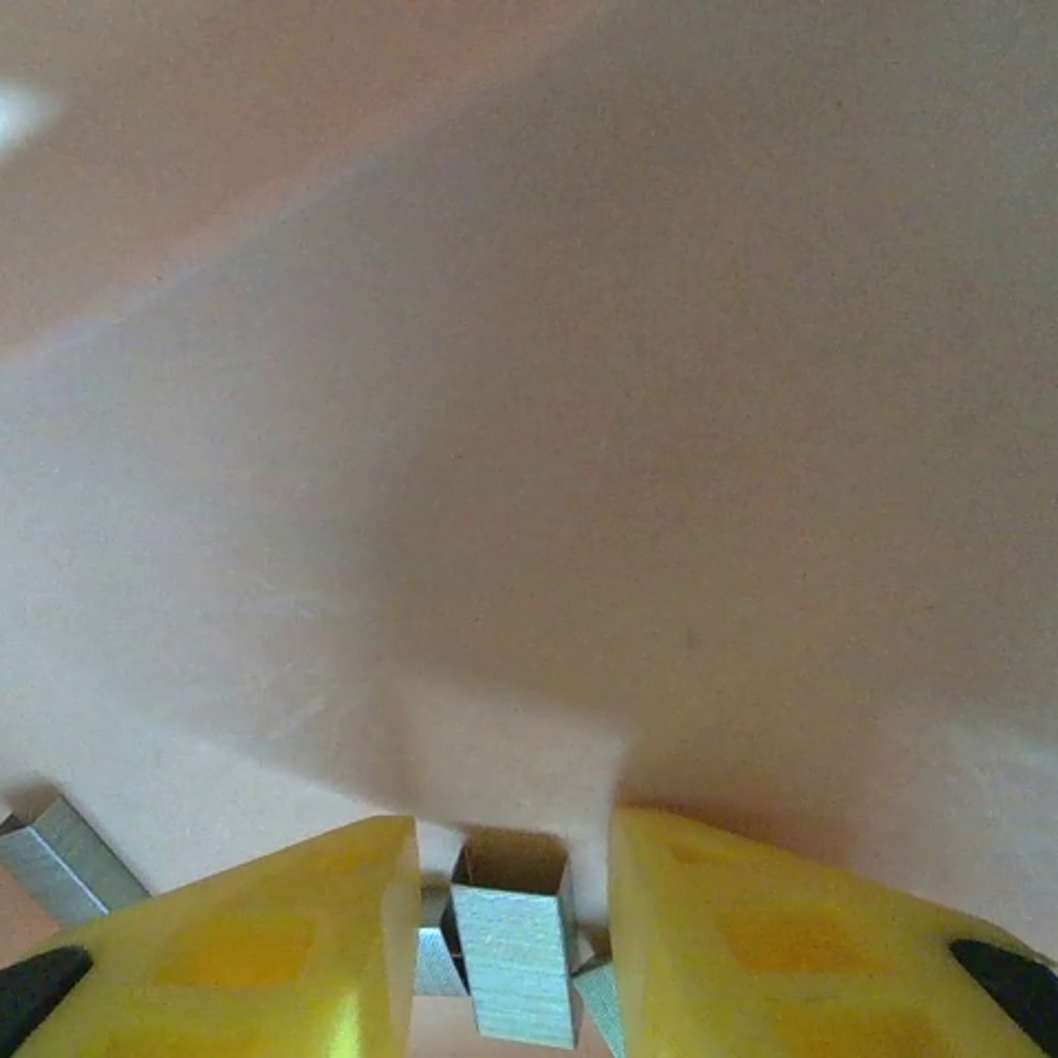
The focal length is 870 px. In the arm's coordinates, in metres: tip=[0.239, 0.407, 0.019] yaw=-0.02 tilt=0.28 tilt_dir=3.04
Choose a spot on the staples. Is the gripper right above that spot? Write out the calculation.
Staples: at (516, 964)
Where the gripper would land: (519, 838)
Gap right in the image ≈ 0.000 m
Gap up in the image ≈ -0.017 m
Image right, in the arm's axes = (cos(yaw), sin(yaw)) = (cos(-0.02), sin(-0.02)) = (1.000, -0.020)
Image up, in the arm's axes = (-sin(yaw), cos(yaw)) = (0.020, 1.000)
Move = gap right × image right + gap up × image up = 0.000 × (1.000, -0.020) + (-0.017) × (0.020, 1.000) = (0.000, -0.017) m
Target = tip + move = (0.239, 0.407) + (0.000, -0.017) = (0.239, 0.390) m
Length of the move = √(0.000² + (-0.017)²) = 0.017 m
Lined up (within 0.02 m)? 0.017 < 0.02, so yes
